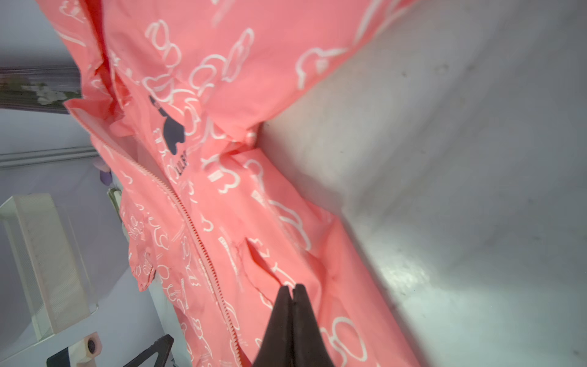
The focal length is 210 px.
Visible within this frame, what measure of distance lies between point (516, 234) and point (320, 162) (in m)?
0.081

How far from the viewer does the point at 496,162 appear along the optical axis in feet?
0.229

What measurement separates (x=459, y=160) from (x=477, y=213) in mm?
20

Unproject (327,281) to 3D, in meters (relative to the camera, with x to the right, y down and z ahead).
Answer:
(0.022, 0.056, 0.124)

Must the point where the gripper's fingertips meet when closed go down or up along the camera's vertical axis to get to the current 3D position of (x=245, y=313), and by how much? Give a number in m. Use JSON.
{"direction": "down", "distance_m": 0.068}

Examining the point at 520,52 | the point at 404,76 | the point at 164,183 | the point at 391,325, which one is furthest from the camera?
the point at 164,183

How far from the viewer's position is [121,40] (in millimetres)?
187

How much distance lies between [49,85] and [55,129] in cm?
25.0

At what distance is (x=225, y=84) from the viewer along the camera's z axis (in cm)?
12.0

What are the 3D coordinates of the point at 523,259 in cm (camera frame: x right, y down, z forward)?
(8.1, 2.5, 7.1)

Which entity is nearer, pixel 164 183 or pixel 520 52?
pixel 520 52

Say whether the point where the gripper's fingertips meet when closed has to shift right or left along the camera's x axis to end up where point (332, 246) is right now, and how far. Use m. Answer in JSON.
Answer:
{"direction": "right", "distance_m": 0.024}

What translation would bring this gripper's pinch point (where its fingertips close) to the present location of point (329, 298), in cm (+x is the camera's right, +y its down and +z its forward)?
(2.3, 1.6, 3.0)

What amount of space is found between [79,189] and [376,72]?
0.946 metres

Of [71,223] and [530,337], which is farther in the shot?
[71,223]

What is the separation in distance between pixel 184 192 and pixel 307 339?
0.210m

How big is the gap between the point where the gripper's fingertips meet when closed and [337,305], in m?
0.042

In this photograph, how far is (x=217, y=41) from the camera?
5.11 inches

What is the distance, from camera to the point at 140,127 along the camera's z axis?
0.891ft

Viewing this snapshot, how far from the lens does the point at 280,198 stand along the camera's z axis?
11.9cm

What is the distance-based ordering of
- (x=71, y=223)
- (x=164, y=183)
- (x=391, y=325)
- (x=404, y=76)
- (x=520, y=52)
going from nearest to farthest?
(x=520, y=52) < (x=404, y=76) < (x=391, y=325) < (x=164, y=183) < (x=71, y=223)

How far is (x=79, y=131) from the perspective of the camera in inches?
25.15

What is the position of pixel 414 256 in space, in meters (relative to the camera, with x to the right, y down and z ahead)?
(0.057, 0.032, 0.095)

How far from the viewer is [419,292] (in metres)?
0.097

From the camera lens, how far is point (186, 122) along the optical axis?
18.0 centimetres

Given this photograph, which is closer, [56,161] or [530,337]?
[530,337]

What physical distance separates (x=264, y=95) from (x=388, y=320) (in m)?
0.127
